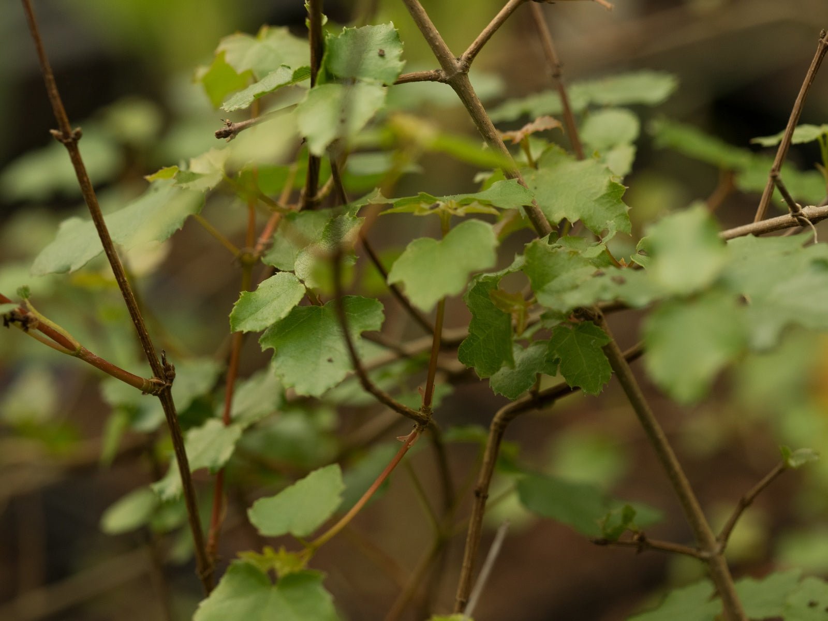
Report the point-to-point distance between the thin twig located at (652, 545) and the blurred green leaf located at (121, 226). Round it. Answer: 6 inches
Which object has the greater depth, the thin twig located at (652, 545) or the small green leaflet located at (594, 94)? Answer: The small green leaflet
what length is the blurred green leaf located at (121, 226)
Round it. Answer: 2 inches
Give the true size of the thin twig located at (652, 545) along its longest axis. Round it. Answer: 1 inch
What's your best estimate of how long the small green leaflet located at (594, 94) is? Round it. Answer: 2 inches
